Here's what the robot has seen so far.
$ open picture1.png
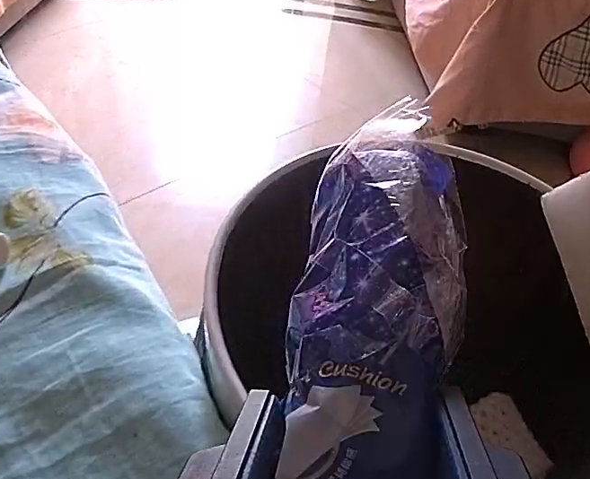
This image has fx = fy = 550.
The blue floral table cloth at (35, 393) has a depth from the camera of 7.1 inches.
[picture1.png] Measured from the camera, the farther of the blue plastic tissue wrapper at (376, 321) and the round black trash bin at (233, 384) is the round black trash bin.
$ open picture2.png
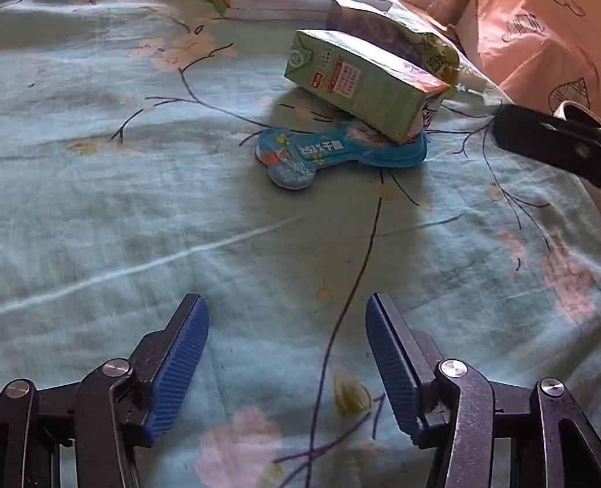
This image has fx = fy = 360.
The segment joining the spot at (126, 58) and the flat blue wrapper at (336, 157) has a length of 5.6 inches.
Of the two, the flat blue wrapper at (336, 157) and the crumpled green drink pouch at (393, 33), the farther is the crumpled green drink pouch.
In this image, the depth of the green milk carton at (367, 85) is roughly 6.5 inches.
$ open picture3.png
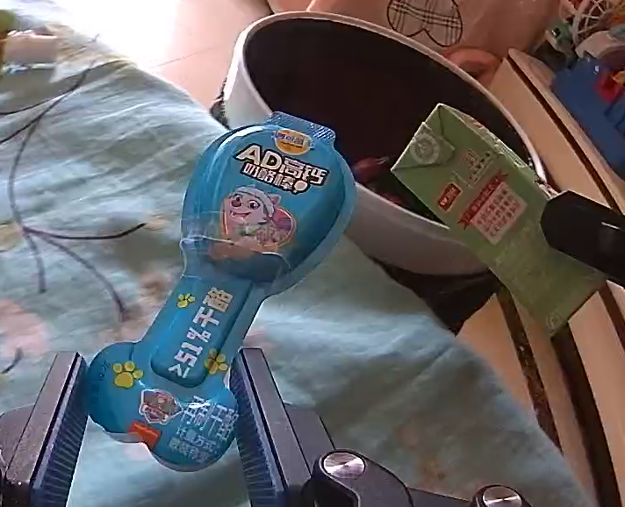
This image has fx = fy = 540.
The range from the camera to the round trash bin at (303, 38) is 13.4 inches.
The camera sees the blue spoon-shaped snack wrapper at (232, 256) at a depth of 5.0 inches.
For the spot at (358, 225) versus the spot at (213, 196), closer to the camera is the spot at (213, 196).
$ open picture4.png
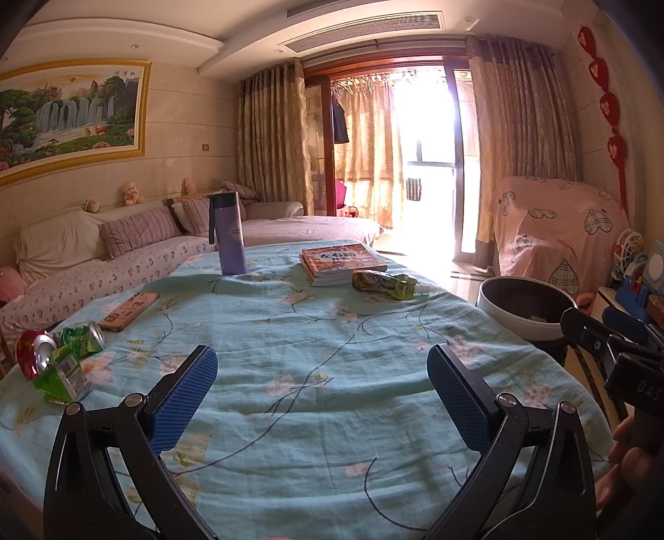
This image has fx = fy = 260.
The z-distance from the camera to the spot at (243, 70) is 86.3 inches.
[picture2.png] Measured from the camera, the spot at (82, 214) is 4.9 inches away.
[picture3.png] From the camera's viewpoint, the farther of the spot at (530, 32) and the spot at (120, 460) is the spot at (530, 32).
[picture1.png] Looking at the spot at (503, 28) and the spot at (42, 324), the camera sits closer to the spot at (42, 324).
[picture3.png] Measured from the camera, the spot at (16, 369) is 5.7 inches away.
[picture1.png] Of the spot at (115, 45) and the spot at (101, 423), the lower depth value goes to the spot at (101, 423).
